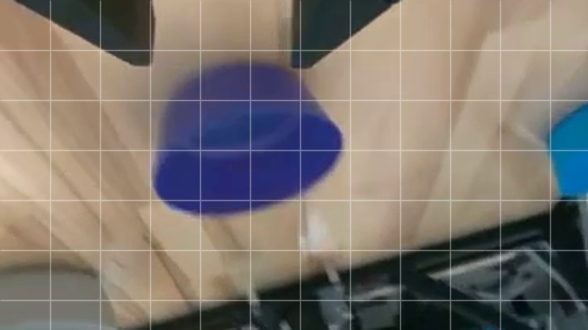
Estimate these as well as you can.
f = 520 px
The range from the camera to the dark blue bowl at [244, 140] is 0.370 m.
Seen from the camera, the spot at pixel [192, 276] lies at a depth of 0.576 m.
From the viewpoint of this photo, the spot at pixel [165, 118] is 0.315 m away.
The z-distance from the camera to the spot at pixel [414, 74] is 0.370 m.
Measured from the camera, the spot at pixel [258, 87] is 0.293 m away.
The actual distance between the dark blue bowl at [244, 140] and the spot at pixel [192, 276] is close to 0.260 m.
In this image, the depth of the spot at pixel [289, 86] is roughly 0.306 m.
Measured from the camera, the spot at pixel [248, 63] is 0.315 m away.
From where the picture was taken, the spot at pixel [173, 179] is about 0.339 m away.
